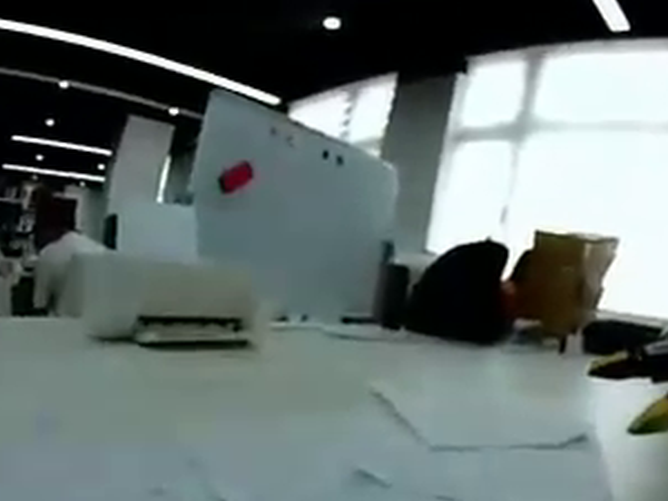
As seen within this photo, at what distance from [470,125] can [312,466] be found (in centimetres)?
333.6

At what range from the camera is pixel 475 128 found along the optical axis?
3.29 m

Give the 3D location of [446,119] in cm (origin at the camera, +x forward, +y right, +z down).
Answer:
(347.6, 80.3, -103.0)

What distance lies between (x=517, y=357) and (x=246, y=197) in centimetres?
90.4

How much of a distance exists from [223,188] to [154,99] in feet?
15.88

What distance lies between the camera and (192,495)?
0.28 meters

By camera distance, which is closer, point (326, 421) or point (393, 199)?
point (326, 421)

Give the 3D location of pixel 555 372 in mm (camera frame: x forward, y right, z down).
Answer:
(941, 493, 272)

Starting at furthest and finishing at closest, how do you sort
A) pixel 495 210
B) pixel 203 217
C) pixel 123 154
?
pixel 123 154 > pixel 495 210 > pixel 203 217

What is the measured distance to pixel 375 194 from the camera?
5.907 ft

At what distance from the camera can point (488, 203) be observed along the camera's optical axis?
9.958 ft

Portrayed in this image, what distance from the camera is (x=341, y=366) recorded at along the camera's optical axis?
2.632ft

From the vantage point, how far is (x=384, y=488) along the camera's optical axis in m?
0.32

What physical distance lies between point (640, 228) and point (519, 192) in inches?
33.72

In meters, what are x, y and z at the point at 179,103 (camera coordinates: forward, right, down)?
(5.564, -2.077, -1.875)

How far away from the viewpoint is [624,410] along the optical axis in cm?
60.6

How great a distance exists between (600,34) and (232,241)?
2812mm

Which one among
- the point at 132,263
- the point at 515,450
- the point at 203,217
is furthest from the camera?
the point at 203,217

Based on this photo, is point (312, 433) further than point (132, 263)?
No

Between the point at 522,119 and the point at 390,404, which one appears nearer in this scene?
the point at 390,404

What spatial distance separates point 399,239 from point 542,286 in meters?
1.87

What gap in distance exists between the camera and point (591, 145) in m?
2.55

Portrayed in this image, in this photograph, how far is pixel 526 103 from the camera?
118.01 inches
